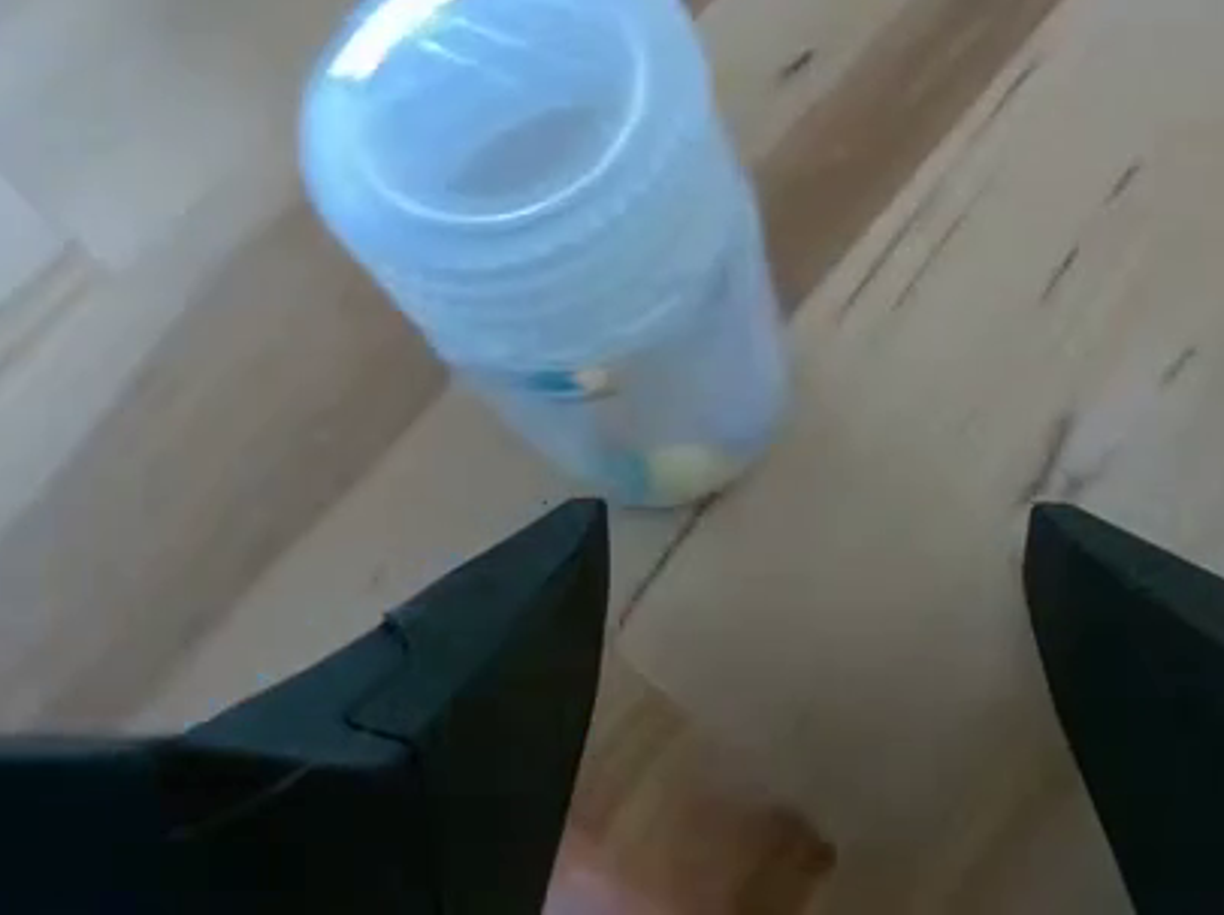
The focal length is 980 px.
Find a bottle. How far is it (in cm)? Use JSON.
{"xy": [530, 185], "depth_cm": 6.6}
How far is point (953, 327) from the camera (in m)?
0.123
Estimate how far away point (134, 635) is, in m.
0.120
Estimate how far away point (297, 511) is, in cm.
12.4
